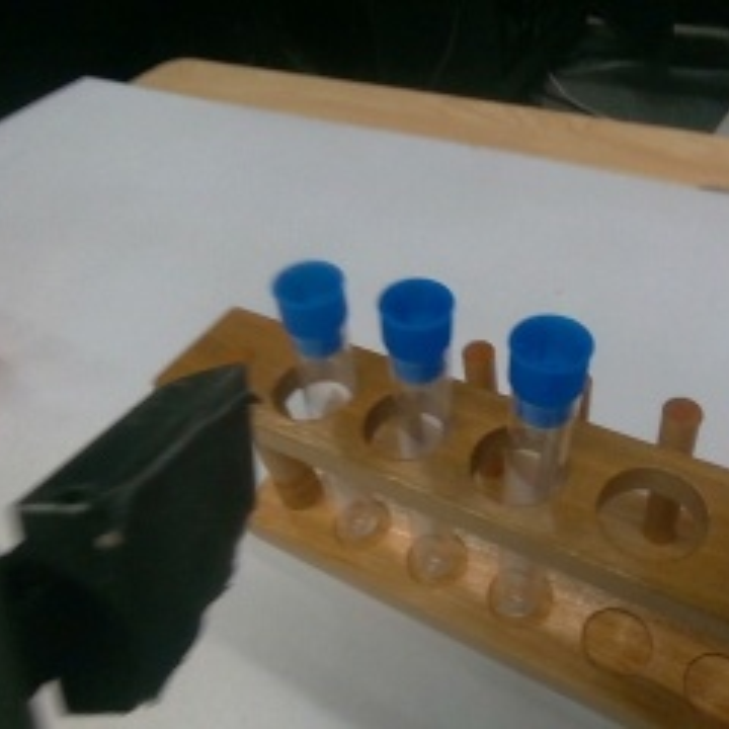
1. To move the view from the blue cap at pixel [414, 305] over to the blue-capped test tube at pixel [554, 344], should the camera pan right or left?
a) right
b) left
a
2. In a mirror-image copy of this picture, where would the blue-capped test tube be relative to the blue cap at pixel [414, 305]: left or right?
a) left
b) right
a
